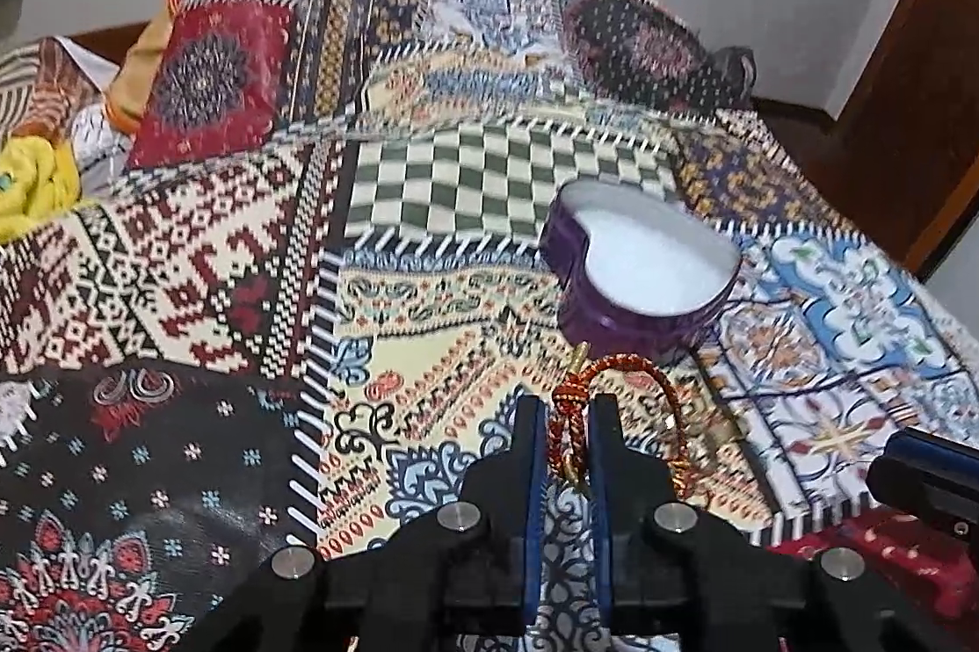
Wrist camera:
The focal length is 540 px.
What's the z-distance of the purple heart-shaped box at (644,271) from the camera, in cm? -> 25.0 centimetres
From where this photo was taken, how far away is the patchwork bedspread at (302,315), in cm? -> 21.8 centimetres
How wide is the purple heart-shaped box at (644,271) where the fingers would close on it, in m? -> 0.093 metres
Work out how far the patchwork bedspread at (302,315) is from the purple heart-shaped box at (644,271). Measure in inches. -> 6.2 inches
